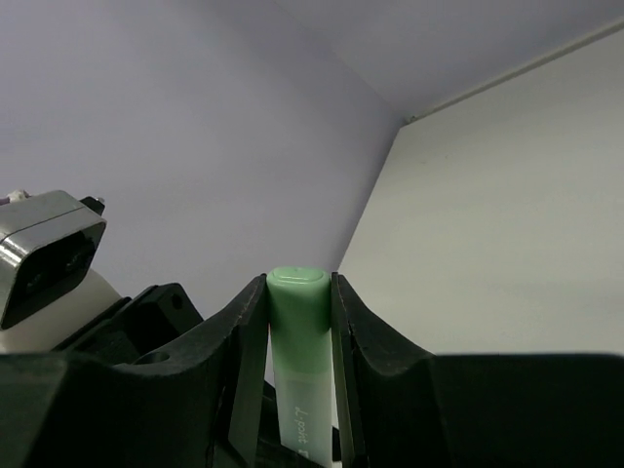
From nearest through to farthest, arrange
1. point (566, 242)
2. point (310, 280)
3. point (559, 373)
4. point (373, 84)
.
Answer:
point (559, 373) < point (310, 280) < point (566, 242) < point (373, 84)

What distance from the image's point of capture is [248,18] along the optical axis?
68.7cm

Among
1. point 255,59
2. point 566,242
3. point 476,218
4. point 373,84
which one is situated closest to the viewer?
point 566,242

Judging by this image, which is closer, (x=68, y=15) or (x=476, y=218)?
(x=476, y=218)

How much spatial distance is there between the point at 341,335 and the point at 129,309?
123 millimetres

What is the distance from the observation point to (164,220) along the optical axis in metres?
0.614

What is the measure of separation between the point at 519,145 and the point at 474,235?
0.444 feet

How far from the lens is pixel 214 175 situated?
654mm

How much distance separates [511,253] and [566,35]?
38.2 centimetres

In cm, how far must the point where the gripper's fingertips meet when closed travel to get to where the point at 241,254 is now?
53.8

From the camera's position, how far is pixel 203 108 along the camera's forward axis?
2.121ft

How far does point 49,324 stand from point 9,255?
0.137 feet

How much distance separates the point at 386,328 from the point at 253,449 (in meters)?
0.049

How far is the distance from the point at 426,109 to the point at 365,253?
1.208ft

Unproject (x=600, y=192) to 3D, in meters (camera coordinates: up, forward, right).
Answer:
(0.044, 0.379, 0.285)

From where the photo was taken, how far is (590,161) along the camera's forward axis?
0.406 metres

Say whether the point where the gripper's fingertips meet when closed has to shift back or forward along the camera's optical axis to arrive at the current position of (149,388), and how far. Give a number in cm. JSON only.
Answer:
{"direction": "back", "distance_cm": 10.5}

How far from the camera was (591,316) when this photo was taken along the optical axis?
33.0cm

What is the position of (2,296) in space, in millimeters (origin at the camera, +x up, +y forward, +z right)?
(-22, 141, -115)

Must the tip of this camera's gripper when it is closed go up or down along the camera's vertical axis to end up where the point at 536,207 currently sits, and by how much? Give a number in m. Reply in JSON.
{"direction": "up", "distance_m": 0.053}

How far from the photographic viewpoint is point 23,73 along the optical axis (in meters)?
0.528

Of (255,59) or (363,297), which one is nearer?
(363,297)

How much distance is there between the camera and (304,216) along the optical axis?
73.2 cm

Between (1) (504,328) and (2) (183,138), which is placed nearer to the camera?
(1) (504,328)

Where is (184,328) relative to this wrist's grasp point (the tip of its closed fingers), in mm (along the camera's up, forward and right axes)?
(-23, 30, -55)

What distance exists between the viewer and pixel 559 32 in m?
0.572

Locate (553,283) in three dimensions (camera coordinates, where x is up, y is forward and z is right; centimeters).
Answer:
(-4.5, 37.2, 23.3)
